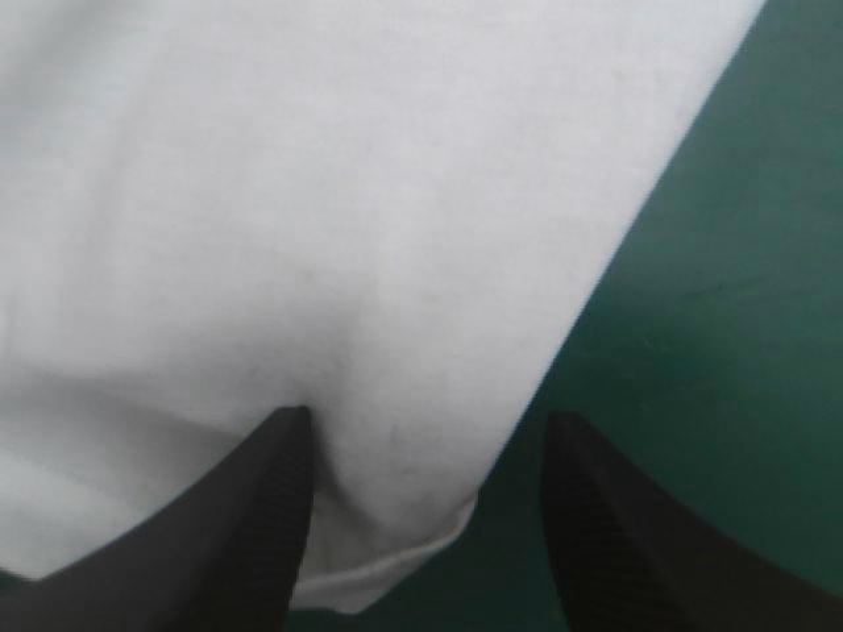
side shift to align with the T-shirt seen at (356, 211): 0.5 in to the left
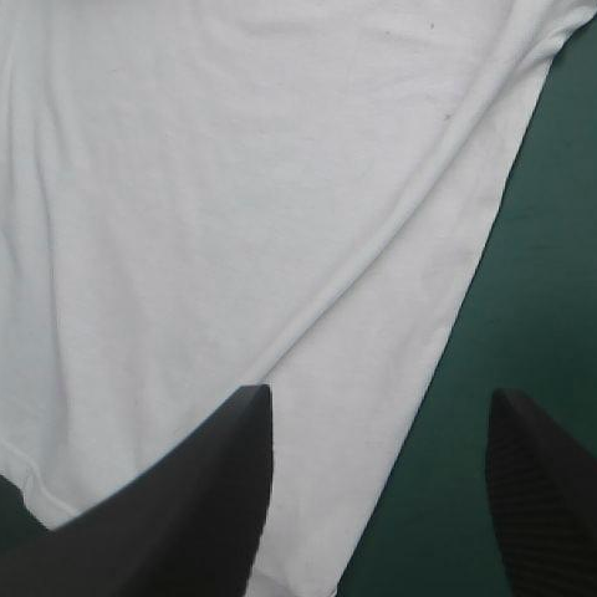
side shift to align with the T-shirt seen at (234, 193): 3.4 in to the left
